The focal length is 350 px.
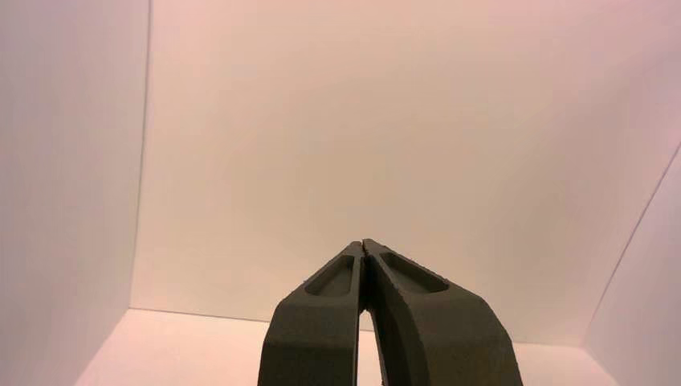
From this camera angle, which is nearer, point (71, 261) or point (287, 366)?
point (287, 366)

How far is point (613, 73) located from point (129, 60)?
82.5 cm

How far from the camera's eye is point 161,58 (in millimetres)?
567

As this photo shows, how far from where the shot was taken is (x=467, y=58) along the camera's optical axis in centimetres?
60.6

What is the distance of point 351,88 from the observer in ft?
2.000

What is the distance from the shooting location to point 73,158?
0.441 metres

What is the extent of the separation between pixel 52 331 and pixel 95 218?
16.0 centimetres

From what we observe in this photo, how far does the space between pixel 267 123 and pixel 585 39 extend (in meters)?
0.582

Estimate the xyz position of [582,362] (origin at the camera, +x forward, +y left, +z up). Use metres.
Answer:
(0.804, -0.567, -0.389)

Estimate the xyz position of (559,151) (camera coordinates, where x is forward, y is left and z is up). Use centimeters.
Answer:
(67.6, -43.0, 8.7)

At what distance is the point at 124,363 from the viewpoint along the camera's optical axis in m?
0.603

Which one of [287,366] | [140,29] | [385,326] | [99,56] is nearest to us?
[287,366]

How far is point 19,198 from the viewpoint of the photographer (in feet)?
1.195

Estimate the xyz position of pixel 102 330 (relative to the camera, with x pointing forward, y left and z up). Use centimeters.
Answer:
(61.1, 42.1, -23.8)

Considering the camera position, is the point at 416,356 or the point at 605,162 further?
the point at 605,162

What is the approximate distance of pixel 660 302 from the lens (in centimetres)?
69.0

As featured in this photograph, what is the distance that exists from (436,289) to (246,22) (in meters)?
0.591

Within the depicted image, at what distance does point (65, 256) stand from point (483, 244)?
2.379 feet

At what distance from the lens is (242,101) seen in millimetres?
601

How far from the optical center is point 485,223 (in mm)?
717

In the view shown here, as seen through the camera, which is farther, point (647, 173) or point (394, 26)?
point (647, 173)

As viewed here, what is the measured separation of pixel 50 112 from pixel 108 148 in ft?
0.420

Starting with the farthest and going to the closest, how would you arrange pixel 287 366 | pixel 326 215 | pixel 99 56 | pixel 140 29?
pixel 326 215, pixel 140 29, pixel 99 56, pixel 287 366
